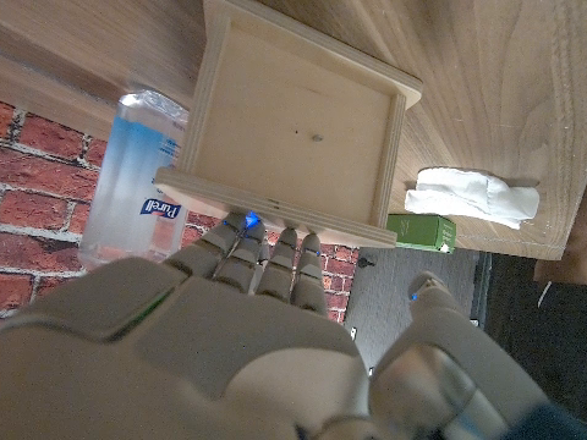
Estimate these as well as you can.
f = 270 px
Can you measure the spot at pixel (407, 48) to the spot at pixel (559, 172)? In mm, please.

218 mm

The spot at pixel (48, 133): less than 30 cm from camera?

No

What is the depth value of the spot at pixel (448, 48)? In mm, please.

154 mm

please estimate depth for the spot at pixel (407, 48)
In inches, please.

6.4 in

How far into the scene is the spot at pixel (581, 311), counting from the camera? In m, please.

0.729 m

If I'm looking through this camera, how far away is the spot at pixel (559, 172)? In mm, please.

251 mm

